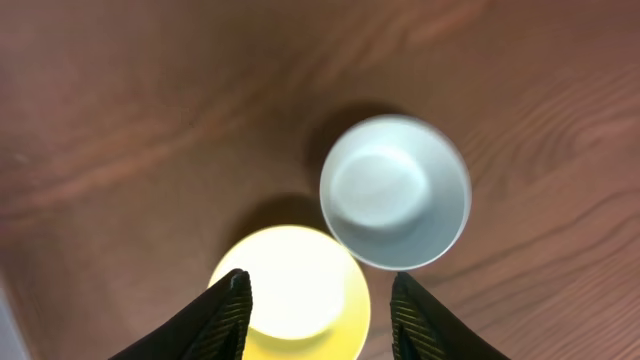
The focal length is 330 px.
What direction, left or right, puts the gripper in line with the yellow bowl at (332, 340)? right
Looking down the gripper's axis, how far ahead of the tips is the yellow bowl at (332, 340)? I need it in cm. 11.2
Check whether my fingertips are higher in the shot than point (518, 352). yes
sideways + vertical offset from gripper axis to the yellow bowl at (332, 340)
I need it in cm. right by 1.2 and down by 15.7
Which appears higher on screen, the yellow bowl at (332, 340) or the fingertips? the fingertips
